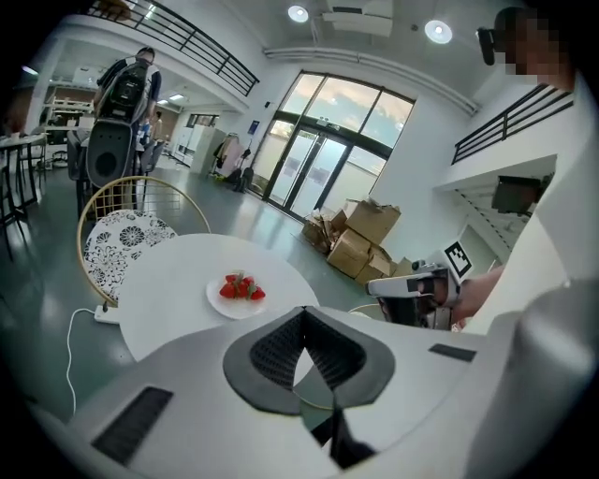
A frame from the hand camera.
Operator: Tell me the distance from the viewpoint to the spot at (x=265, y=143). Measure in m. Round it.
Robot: 3.9
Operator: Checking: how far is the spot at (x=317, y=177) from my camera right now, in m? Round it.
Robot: 3.6
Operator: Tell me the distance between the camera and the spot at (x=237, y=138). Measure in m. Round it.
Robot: 3.5
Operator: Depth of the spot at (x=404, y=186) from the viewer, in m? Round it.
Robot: 2.6
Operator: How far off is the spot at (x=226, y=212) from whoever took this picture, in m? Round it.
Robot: 2.5
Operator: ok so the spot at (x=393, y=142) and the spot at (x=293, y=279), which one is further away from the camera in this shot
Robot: spot at (x=393, y=142)
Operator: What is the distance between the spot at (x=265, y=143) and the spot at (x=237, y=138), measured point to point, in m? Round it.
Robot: 0.9
